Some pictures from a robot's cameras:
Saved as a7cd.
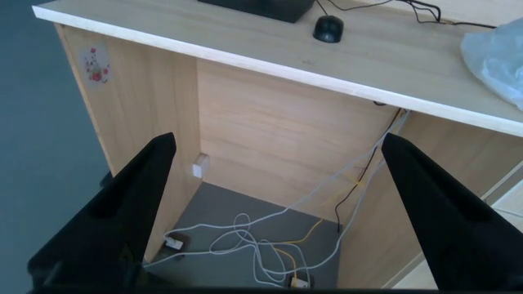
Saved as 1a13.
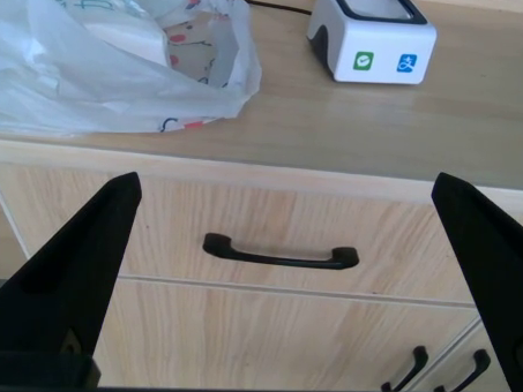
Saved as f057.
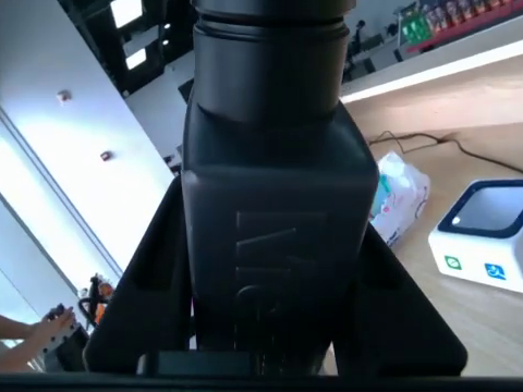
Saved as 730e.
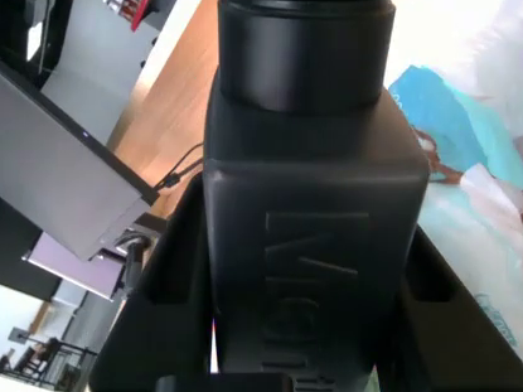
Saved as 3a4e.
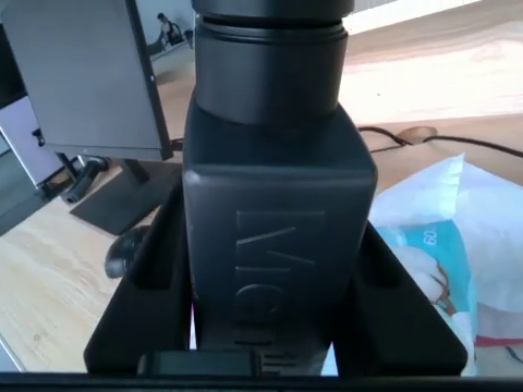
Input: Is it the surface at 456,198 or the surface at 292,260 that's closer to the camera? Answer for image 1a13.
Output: The surface at 456,198
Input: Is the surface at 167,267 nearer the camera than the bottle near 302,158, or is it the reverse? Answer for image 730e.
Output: The bottle near 302,158
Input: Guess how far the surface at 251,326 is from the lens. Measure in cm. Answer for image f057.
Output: 8.2 cm
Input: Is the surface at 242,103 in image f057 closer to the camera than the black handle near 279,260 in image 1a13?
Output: Yes
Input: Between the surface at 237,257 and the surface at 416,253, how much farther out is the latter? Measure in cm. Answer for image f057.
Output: 41.1 cm
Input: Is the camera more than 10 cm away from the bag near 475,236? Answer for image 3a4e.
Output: Yes
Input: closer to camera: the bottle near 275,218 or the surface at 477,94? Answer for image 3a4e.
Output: The bottle near 275,218
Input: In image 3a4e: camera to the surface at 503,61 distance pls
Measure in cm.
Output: 38.6 cm
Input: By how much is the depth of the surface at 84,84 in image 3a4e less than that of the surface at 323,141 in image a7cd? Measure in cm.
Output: 47.3 cm
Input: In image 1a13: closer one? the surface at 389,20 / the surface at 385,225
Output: The surface at 385,225
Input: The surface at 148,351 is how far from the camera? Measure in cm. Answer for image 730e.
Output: 6.9 cm
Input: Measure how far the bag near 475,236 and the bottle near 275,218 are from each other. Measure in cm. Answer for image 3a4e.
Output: 23.1 cm
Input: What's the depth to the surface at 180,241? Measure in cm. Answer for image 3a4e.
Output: 9.0 cm
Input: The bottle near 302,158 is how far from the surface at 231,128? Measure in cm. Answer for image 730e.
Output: 1.3 cm
